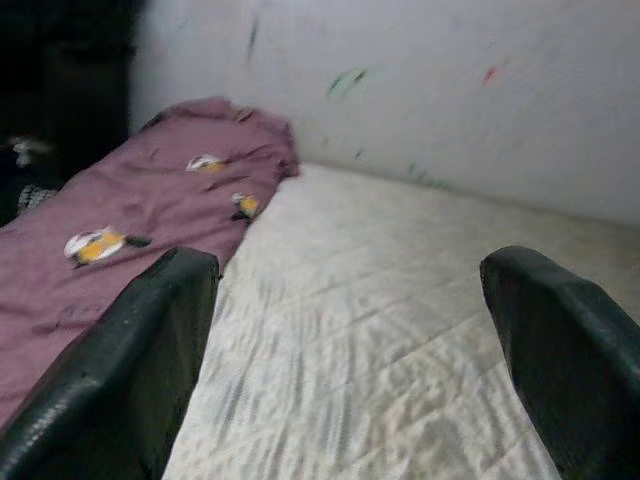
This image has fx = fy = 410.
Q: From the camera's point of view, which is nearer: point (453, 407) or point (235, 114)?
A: point (453, 407)
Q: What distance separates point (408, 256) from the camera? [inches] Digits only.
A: 35.5
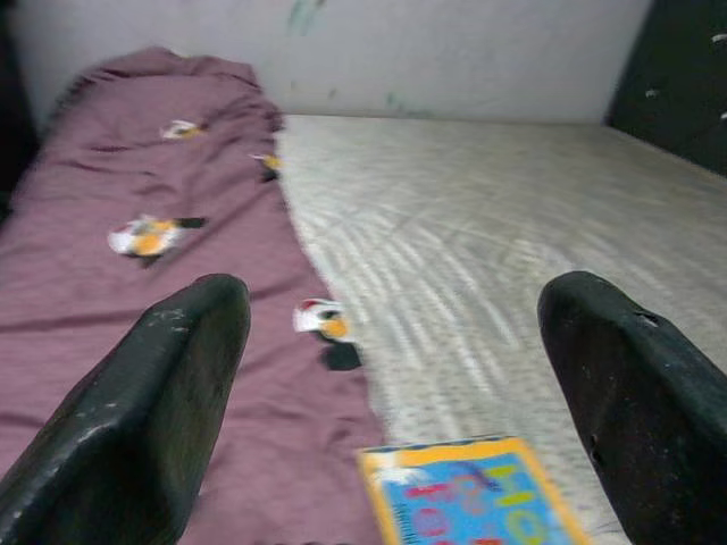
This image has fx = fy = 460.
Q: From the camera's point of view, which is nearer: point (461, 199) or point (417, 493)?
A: point (417, 493)
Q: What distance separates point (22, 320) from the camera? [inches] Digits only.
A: 19.7
